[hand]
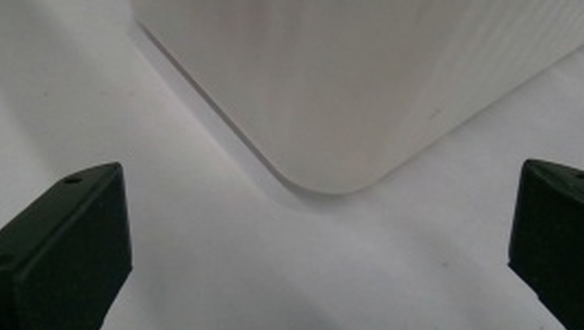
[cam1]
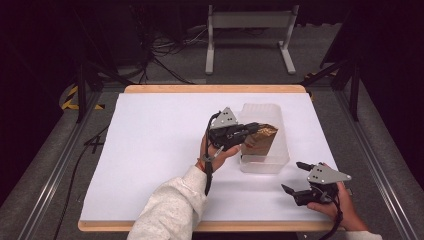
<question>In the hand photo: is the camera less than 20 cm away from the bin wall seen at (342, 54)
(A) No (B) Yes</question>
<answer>(B) Yes</answer>
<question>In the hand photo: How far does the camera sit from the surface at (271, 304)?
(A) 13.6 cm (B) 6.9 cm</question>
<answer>(A) 13.6 cm</answer>
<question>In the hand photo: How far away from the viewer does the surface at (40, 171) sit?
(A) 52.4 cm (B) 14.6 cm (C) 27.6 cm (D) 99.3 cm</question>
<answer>(B) 14.6 cm</answer>
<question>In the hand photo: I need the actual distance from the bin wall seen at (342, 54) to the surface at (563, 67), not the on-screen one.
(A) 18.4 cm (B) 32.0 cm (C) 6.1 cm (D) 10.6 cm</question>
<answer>(A) 18.4 cm</answer>
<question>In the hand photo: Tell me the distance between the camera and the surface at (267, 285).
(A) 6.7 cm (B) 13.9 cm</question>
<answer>(B) 13.9 cm</answer>
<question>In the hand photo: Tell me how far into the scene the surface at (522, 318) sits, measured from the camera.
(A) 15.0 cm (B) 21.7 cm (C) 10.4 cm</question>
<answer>(A) 15.0 cm</answer>
